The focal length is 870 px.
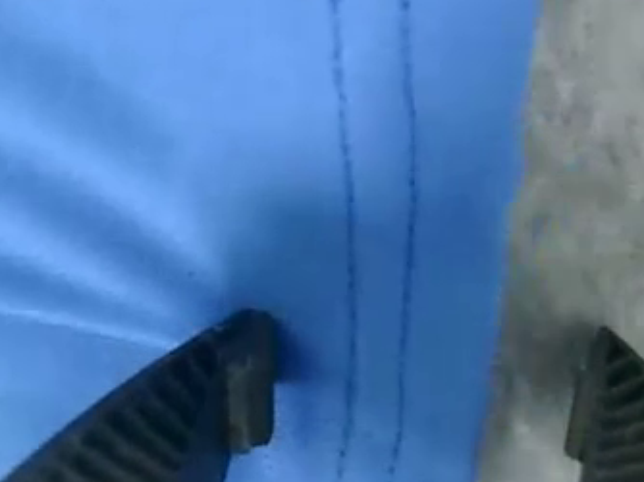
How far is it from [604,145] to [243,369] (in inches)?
2.16

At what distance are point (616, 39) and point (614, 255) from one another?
1.15 inches

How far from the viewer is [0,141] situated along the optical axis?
0.363ft

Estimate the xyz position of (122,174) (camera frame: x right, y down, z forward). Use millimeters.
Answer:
(-26, -9, 112)

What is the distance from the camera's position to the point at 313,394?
0.122 metres

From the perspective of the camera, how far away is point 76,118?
109 mm

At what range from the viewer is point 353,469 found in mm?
126

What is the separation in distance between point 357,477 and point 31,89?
0.069 metres

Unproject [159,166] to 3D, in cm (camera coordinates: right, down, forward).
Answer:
(-2.1, -1.0, 11.2)

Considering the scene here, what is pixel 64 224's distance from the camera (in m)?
0.116

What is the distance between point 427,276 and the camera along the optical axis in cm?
11.4

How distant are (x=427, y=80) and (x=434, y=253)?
2.3cm

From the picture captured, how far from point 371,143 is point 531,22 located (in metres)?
0.025

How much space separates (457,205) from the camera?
112 mm

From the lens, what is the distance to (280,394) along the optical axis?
4.81 inches

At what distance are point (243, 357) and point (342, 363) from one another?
1.5 cm

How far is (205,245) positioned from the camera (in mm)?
116

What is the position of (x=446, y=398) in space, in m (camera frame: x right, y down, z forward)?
(0.018, 0.022, 0.125)
